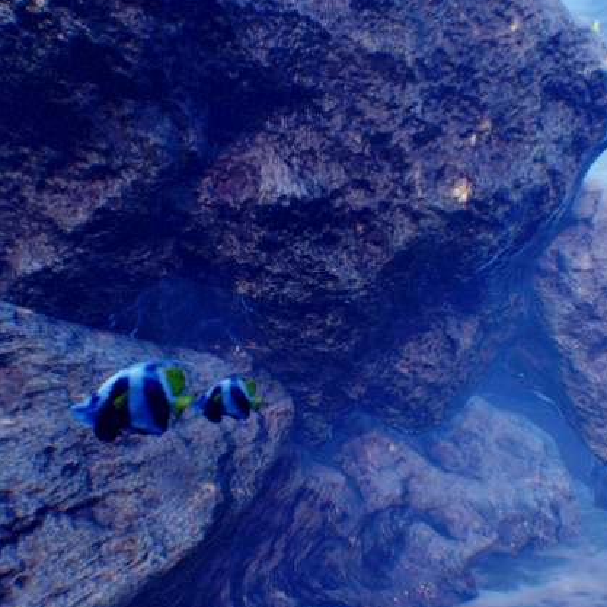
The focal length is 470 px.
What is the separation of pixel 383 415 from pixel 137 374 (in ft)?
14.7

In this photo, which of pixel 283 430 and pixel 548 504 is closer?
pixel 283 430

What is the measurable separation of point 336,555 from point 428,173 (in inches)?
198

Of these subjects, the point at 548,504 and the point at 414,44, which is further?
the point at 548,504

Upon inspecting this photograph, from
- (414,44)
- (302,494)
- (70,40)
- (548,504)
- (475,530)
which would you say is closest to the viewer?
(70,40)

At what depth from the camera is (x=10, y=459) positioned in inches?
126

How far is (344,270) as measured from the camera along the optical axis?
13.9 ft

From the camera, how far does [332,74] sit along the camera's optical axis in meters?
3.90

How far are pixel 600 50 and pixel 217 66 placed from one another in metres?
3.73

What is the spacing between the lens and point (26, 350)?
11.7 feet

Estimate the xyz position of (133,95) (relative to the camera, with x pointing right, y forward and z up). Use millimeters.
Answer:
(-1199, 3201, 1471)

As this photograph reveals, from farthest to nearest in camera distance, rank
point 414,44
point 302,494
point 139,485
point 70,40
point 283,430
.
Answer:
point 302,494
point 283,430
point 414,44
point 139,485
point 70,40

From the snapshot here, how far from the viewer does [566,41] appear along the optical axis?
4.31m

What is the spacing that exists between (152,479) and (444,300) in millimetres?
3670

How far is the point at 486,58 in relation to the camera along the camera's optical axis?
423 cm

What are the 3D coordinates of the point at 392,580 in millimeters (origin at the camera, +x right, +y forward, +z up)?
(1142, 6196, -3539)

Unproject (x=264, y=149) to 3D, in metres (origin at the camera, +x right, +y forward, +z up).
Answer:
(-0.34, 4.00, 1.36)

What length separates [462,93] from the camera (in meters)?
4.25

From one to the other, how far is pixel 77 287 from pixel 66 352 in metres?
0.53

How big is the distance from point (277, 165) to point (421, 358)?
10.4 ft

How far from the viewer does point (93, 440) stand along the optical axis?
3.64m

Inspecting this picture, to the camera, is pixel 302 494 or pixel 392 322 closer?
pixel 392 322

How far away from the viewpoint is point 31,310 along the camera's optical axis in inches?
147
